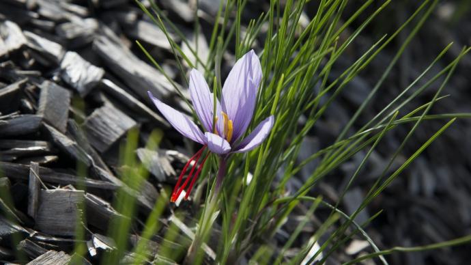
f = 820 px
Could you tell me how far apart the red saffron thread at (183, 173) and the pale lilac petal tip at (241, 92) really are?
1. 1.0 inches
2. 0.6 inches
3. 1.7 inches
3
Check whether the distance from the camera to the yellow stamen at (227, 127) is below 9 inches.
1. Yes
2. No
2
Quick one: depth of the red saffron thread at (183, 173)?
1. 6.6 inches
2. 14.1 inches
2
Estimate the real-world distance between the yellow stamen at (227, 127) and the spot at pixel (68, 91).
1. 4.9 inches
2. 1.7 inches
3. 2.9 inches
1
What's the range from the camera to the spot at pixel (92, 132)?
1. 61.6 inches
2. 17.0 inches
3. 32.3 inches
2
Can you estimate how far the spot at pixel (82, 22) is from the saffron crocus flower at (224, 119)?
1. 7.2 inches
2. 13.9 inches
1
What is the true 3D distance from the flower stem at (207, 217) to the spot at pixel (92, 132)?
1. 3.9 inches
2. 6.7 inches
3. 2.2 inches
1
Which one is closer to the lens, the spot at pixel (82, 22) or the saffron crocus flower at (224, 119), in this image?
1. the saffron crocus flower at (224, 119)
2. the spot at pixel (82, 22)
1
